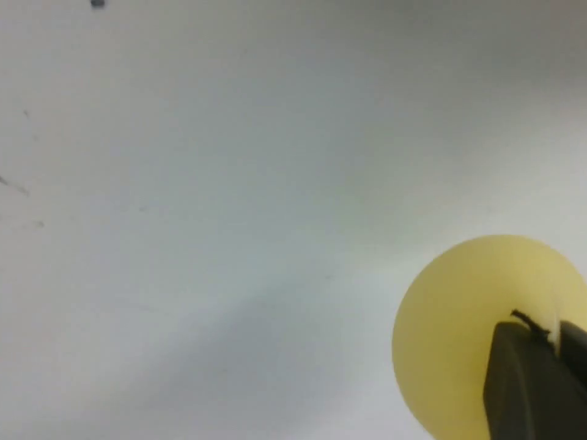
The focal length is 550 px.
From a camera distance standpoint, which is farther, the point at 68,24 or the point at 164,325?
the point at 164,325

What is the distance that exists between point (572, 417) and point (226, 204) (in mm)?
117

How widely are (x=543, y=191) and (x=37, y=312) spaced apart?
16.9 cm

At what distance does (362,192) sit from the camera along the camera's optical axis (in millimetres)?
174

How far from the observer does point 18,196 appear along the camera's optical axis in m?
0.174

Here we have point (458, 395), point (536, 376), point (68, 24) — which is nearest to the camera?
point (536, 376)

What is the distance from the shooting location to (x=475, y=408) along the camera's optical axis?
0.374 ft

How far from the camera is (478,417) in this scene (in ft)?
0.373

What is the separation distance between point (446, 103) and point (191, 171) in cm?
8.1

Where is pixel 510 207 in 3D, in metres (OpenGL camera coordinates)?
(0.070, 0.004, -0.176)

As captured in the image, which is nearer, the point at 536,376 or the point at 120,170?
the point at 536,376

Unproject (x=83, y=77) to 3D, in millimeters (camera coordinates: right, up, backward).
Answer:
(-60, 41, -163)

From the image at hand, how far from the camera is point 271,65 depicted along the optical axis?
16.2 cm

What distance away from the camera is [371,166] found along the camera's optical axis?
0.171m

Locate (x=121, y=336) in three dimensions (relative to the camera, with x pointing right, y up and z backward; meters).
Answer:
(-0.058, -0.039, -0.189)

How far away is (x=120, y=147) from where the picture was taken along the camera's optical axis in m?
0.170

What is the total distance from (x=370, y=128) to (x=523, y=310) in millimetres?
77

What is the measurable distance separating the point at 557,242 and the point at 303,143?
9.1 cm

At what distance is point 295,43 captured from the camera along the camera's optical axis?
16.0 centimetres

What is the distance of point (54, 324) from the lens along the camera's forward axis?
18.8cm

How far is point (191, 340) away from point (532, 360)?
0.400 ft

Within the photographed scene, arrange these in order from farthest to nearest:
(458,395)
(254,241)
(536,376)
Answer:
(254,241) → (458,395) → (536,376)
